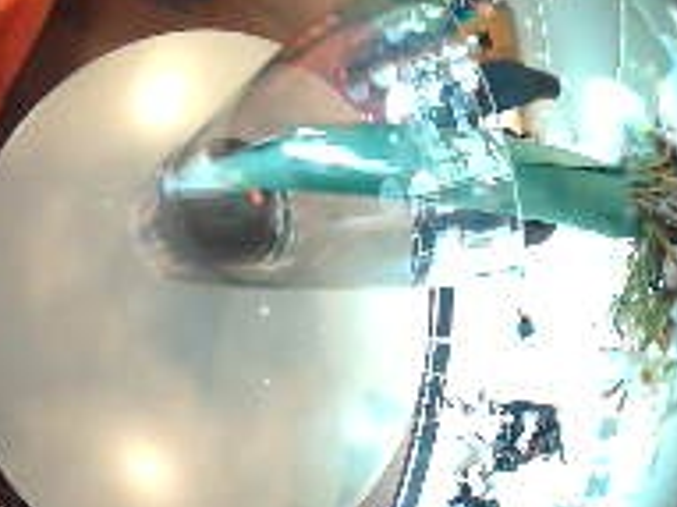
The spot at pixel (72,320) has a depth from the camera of 5 inches.
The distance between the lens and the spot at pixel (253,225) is 4 inches.
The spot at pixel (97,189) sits 6 inches from the camera.
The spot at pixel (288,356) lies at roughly 13 inches from the camera.
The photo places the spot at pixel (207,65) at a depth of 10 inches.
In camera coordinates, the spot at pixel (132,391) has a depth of 7 inches.
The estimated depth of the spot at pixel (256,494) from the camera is 10 inches.
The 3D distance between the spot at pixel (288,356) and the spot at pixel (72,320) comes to 10 inches.
